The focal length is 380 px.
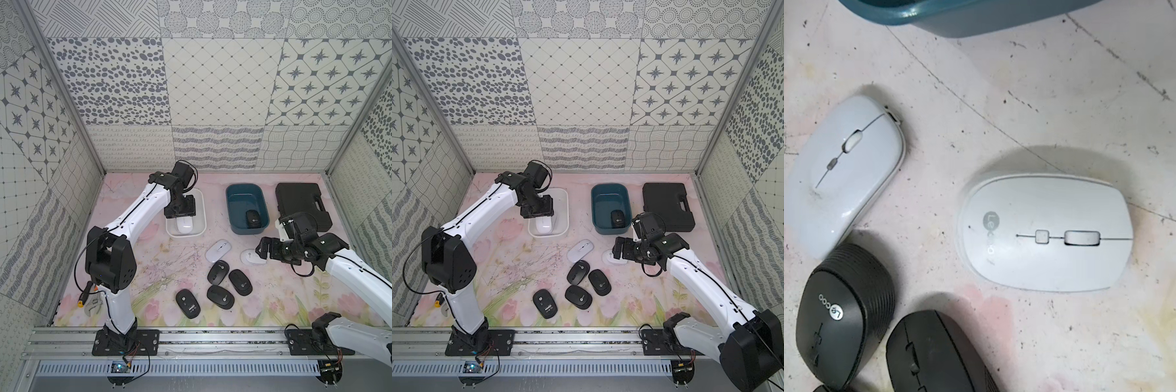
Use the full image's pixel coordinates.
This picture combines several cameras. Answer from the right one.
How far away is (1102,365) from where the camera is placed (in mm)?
202

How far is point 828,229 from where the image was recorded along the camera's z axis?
25.2cm

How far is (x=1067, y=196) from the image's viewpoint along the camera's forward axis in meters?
0.183

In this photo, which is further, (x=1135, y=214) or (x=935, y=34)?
(x=935, y=34)

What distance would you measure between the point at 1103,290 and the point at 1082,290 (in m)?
0.022

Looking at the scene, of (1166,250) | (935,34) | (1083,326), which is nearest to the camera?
(1166,250)

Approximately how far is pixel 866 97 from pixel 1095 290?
0.174 meters

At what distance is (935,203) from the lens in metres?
0.244

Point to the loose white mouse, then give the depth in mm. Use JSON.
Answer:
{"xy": [1044, 233], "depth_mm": 184}

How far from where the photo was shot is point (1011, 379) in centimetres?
22.7

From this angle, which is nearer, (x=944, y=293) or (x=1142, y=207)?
(x=1142, y=207)

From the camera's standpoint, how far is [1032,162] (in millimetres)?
215

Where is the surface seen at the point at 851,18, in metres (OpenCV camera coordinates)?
(-0.083, -0.109, 0.265)

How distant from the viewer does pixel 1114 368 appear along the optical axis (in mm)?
200

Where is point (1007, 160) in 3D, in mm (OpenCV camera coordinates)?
(17, -19, 222)

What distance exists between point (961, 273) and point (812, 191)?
10.6 cm

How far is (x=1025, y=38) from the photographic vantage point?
214mm

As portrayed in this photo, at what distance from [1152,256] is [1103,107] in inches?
3.00
